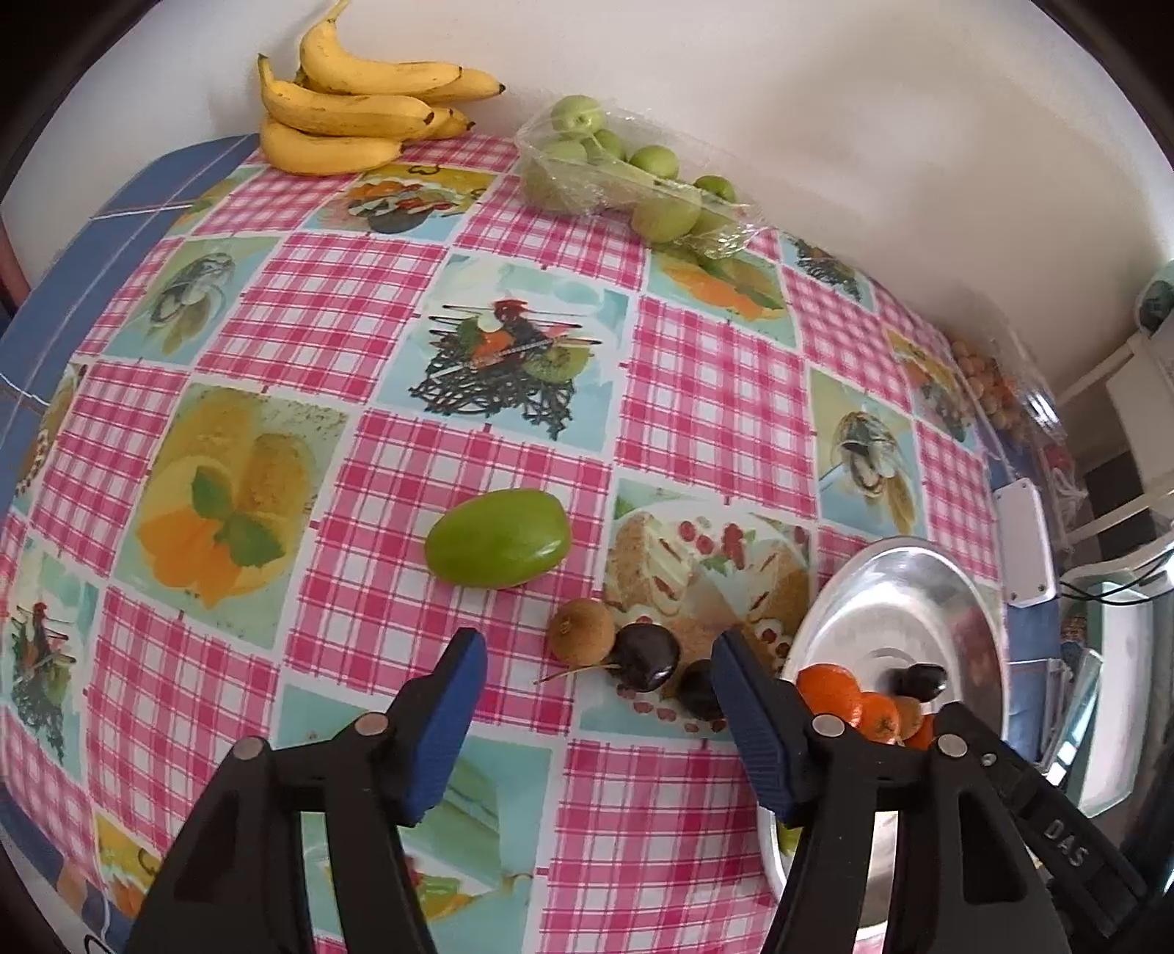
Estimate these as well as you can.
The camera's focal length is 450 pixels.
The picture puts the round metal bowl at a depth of 23.2 cm.
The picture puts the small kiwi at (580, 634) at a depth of 16.4 cm.
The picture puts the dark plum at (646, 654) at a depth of 16.9 cm.
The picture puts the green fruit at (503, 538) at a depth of 16.1 cm.
